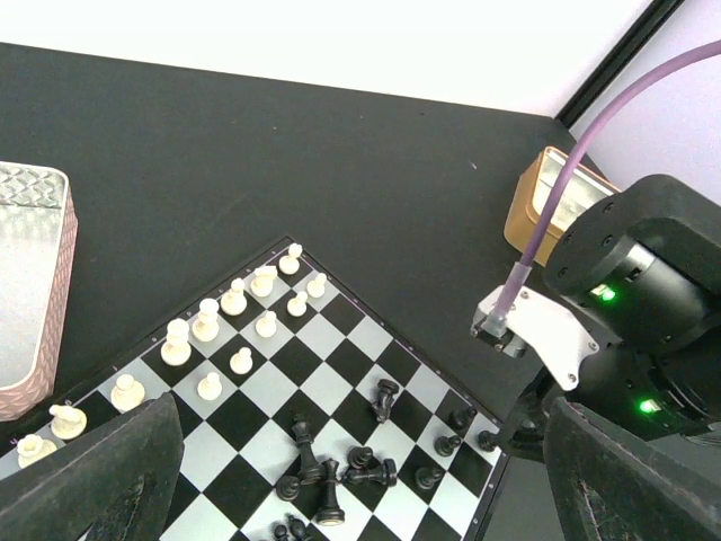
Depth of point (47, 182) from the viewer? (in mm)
330
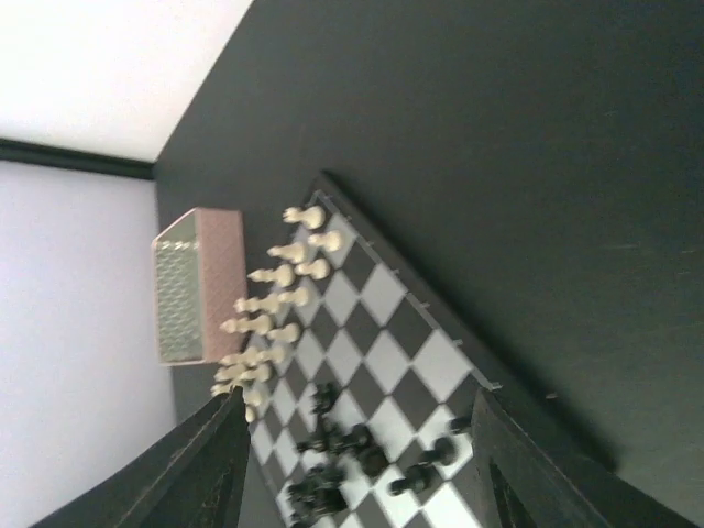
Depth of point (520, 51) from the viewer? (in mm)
239
